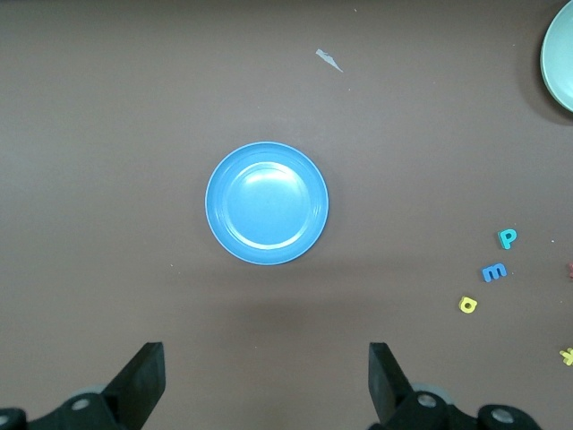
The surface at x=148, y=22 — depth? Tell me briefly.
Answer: The z-distance from the camera to the surface at x=148, y=22 is 56.2 centimeters.
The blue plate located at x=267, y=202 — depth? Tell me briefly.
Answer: The z-distance from the camera to the blue plate located at x=267, y=202 is 57.4 centimeters.
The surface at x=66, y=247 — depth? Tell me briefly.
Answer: The z-distance from the camera to the surface at x=66, y=247 is 59.6 centimeters.
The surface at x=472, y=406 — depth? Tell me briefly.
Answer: The z-distance from the camera to the surface at x=472, y=406 is 59.9 centimeters.
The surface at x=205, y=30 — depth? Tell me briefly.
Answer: The z-distance from the camera to the surface at x=205, y=30 is 56.0 centimeters.
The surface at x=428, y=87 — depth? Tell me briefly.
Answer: The z-distance from the camera to the surface at x=428, y=87 is 55.7 centimeters.
